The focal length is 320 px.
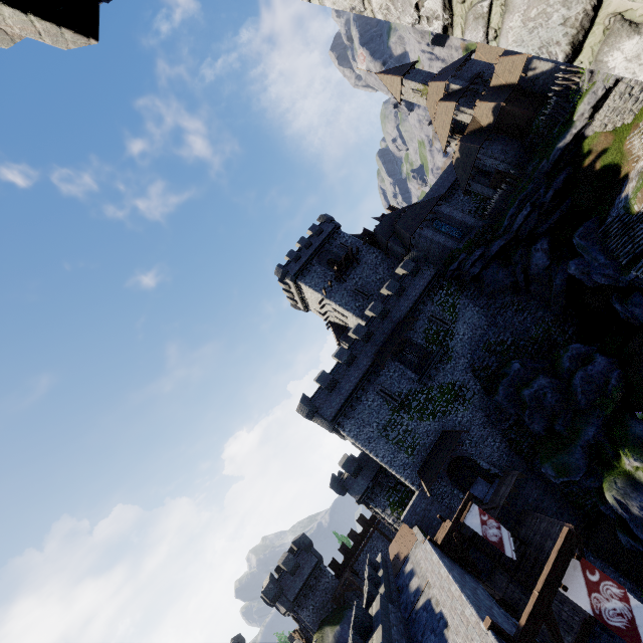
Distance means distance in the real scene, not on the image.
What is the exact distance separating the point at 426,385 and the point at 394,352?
441 centimetres

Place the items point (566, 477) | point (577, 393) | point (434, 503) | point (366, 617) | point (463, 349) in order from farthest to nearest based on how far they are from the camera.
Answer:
point (463, 349) > point (434, 503) > point (577, 393) > point (566, 477) > point (366, 617)

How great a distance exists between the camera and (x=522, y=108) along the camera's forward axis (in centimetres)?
3372

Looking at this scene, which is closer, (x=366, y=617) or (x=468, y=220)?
(x=366, y=617)

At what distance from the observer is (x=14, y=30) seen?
9.86 ft

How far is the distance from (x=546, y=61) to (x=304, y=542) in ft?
188

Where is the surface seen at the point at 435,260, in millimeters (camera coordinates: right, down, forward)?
(12447, -6635, 35094)

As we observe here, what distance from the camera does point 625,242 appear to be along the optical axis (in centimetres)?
2262

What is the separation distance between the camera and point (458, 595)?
10750 mm

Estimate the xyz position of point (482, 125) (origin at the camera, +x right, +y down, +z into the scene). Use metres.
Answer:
(18.86, -22.97, 37.59)

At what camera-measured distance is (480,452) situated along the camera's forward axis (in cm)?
2759

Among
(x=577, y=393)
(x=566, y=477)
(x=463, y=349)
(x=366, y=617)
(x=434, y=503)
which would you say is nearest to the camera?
(x=366, y=617)

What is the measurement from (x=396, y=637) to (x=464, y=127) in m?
54.7

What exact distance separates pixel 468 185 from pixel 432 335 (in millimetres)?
21762

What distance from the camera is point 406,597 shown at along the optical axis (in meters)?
18.4

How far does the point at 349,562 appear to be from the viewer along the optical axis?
3900cm

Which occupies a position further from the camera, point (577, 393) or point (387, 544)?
point (387, 544)

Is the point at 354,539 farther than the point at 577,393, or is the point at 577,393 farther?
the point at 354,539

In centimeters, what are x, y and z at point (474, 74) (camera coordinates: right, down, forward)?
(1985, -3196, 4166)

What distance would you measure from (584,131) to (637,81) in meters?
4.29

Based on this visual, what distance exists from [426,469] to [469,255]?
21.6 metres

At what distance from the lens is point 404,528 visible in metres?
28.6

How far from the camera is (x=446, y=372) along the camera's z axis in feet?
100
